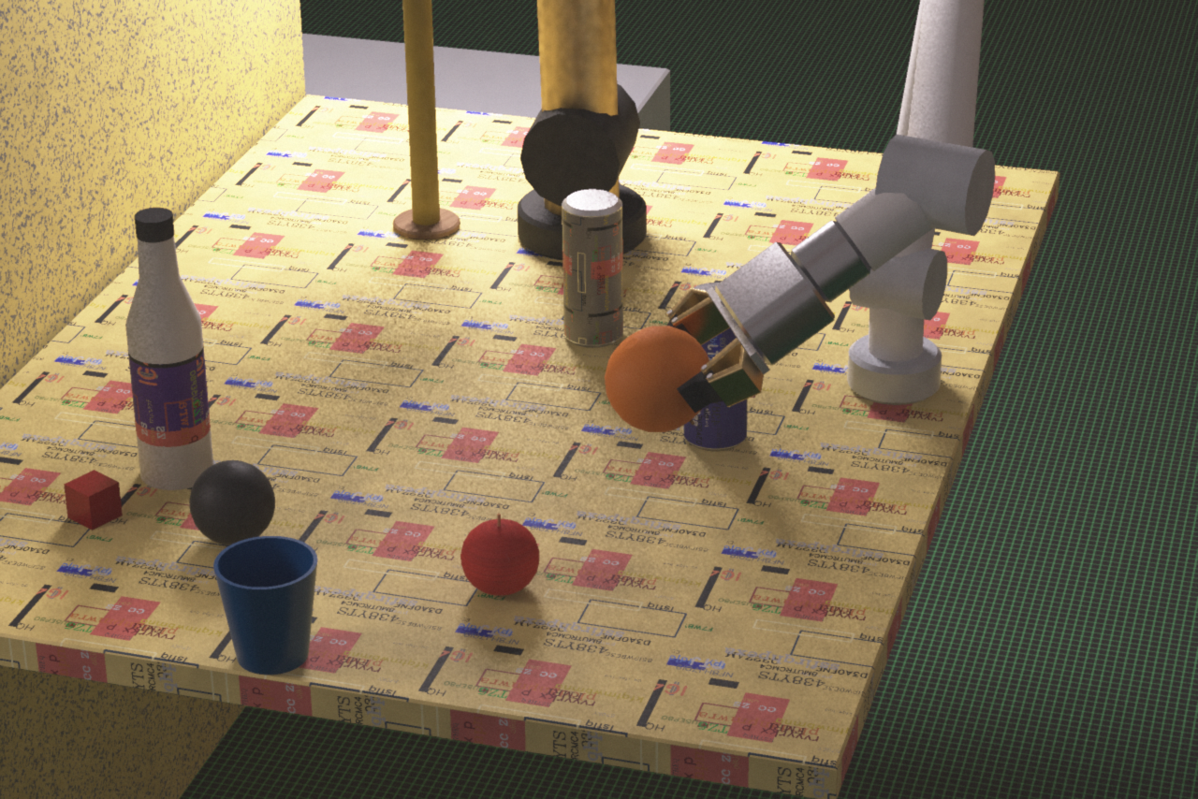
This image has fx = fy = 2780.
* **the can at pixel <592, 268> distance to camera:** 244 centimetres
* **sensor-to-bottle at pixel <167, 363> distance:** 221 centimetres
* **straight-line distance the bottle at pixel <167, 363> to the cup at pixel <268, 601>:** 31 centimetres
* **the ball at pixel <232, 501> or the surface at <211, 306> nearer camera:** The ball at pixel <232, 501>
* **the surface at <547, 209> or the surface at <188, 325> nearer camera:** The surface at <188, 325>
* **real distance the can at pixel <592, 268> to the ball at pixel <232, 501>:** 45 centimetres
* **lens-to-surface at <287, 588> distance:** 198 centimetres
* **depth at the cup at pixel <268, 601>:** 198 centimetres
